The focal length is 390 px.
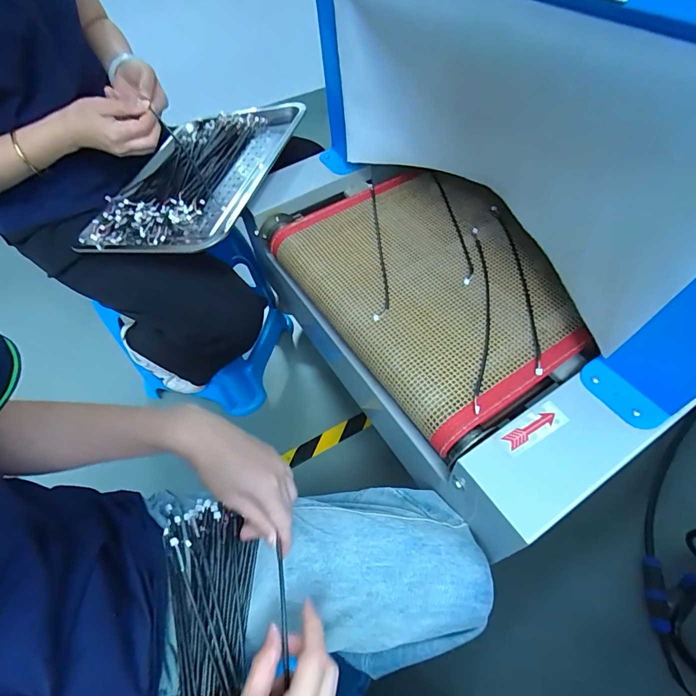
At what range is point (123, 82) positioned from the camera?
0.68 metres

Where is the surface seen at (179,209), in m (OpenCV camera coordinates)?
(-0.262, -0.216, 0.612)

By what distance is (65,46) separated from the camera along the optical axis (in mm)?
603

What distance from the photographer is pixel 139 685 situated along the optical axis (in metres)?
0.30

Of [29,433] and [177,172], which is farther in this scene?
[177,172]

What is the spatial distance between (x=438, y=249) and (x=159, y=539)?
0.47m

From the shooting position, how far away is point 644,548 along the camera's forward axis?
86.3 centimetres

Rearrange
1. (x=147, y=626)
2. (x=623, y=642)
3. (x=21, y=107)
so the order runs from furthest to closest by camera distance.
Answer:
(x=623, y=642), (x=21, y=107), (x=147, y=626)

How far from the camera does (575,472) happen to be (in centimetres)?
34.5

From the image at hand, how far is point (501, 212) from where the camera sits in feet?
1.78

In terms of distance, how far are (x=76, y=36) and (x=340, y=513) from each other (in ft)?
2.72

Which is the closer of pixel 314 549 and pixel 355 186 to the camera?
pixel 314 549

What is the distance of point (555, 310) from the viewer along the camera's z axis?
464 millimetres

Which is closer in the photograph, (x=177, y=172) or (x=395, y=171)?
(x=395, y=171)

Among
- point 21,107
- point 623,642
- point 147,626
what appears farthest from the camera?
point 623,642

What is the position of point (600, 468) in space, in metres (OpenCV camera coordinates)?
(0.222, 0.106, 0.345)

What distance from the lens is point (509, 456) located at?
0.36m

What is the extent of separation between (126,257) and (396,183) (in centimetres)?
44.1

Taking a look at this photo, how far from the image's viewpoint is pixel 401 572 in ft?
1.20

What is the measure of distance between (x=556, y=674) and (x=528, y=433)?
0.80 m

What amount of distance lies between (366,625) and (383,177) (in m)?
0.60

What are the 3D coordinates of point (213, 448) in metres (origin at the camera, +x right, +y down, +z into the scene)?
(-0.111, 0.083, 0.325)

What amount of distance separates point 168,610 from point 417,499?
270 mm
